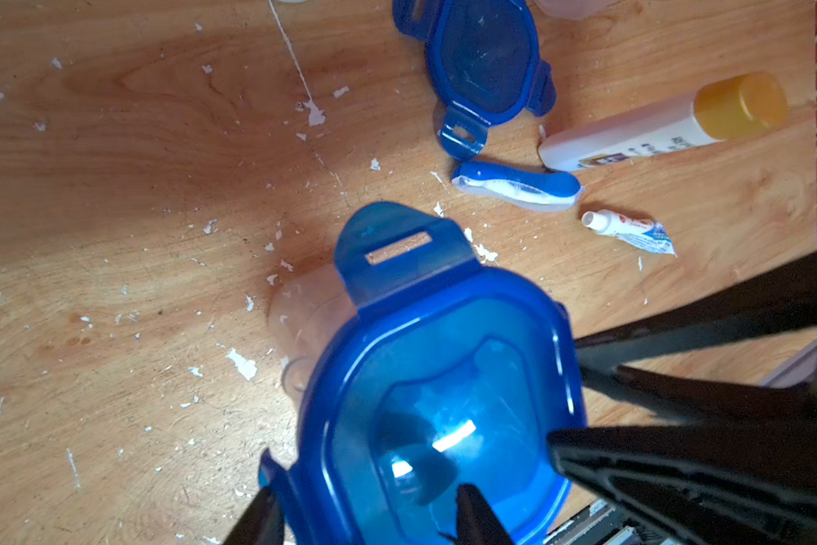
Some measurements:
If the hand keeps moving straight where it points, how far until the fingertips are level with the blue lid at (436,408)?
11 millimeters
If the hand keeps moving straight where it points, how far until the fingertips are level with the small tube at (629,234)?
219 millimeters
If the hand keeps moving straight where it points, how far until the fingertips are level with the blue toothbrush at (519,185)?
195 millimeters
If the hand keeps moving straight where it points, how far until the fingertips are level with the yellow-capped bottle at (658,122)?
152 millimeters
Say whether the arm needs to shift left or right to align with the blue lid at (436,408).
Right
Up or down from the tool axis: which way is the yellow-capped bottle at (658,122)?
Up
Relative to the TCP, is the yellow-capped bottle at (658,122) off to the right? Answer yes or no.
Yes
